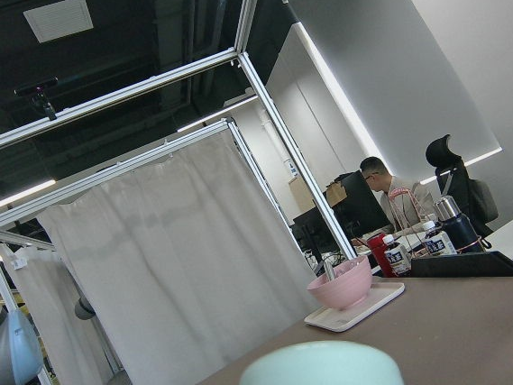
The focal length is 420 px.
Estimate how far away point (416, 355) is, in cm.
66.8
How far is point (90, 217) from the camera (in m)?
1.858
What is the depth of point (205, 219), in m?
1.951
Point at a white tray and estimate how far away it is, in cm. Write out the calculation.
Position in the image: (337, 320)
Edge pixels: (317, 326), (404, 285)
Size in the image = sqrt((404 - 317)^2 + (326 - 285)^2) = 96 px
Actual size: about 25.7 cm
Depth = focal length * actual size / size in the image = 420 * 25.7 / 96 = 112.4 cm
